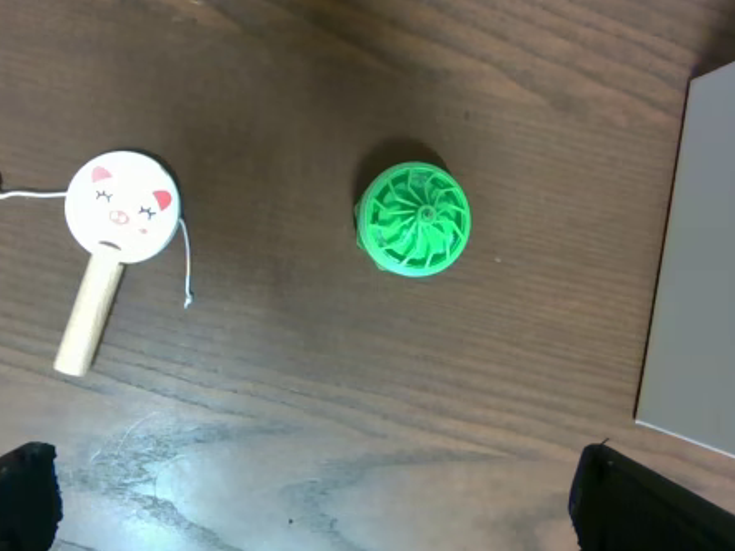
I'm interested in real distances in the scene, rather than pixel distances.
How much distance lies between the point at (649,438) and the point at (228,304), point to point?
235 millimeters.
Give the depth of the point at (123,102) relative to the camera.
240 millimeters.
Please compute the straight-line distance between the point at (717,15) and the point at (123,102).
316 millimeters.
Which is closer: the point at (717,15), the point at (68,518)?
The point at (68,518).
Estimate how far from the lens the point at (649,438) is.
304 millimeters.
Give the depth of the point at (228,304) relative to the camera.
251 millimeters.
For the log: distance between the point at (68,518) and the point at (603,77)?
345 millimeters.
